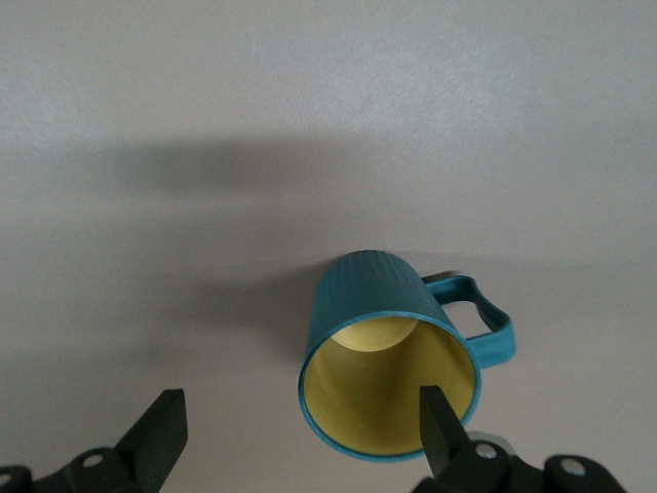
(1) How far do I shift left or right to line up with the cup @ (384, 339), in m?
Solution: It's 0.048 meters right.
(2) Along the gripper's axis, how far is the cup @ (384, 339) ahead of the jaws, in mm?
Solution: Approximately 104 millimeters.
